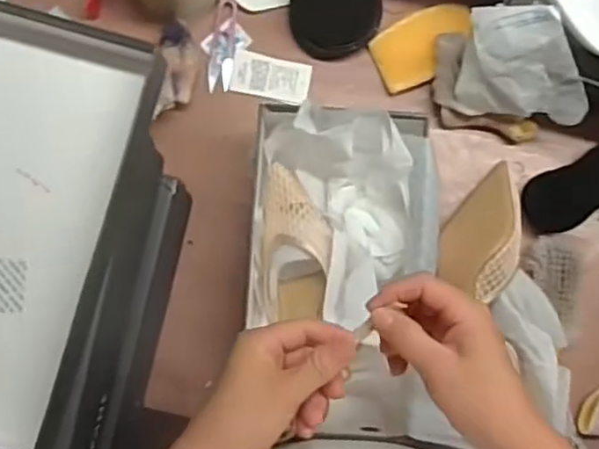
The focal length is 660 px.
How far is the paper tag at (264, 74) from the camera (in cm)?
69.6
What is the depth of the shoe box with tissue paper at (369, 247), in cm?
61.9
